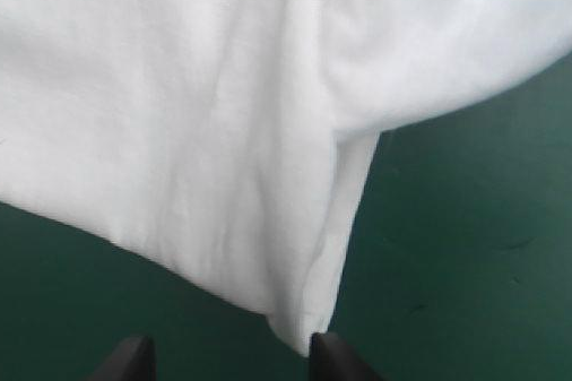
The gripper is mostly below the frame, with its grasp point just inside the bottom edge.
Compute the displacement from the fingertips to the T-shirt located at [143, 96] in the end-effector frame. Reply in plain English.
2.4 cm left, 5.2 cm up and 6.2 cm forward in the hand's frame.
